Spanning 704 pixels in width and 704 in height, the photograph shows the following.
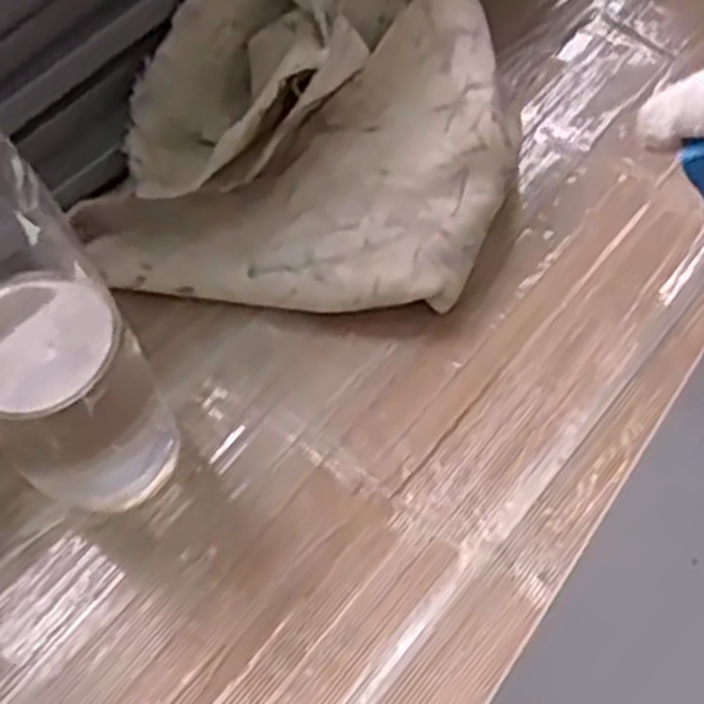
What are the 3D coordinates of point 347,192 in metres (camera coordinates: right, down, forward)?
(-0.001, -0.064, 0.388)

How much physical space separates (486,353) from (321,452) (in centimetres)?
7.5

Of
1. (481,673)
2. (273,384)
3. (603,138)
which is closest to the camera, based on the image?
(481,673)

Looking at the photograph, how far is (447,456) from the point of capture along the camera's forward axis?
1.132 ft

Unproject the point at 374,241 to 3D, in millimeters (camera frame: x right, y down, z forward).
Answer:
(10, -43, 374)

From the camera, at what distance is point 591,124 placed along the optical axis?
0.427m

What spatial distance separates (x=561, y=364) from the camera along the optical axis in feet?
1.192

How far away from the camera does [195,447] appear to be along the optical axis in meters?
0.359

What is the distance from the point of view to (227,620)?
0.321 metres

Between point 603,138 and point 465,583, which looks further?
point 603,138

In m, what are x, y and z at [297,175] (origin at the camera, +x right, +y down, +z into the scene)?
(-0.022, -0.072, 0.403)

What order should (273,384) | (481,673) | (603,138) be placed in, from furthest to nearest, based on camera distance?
(603,138) → (273,384) → (481,673)

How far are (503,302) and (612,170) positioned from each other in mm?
85

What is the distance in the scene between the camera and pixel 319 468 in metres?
0.348

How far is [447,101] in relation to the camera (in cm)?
38.7

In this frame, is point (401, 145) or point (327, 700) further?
point (401, 145)

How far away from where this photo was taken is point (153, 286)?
15.29 inches

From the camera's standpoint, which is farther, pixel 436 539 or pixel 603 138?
pixel 603 138

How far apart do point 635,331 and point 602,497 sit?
0.075 m

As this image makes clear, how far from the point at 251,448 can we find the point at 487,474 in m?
0.088

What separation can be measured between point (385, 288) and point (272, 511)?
0.095 m

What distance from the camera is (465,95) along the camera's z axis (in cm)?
38.4
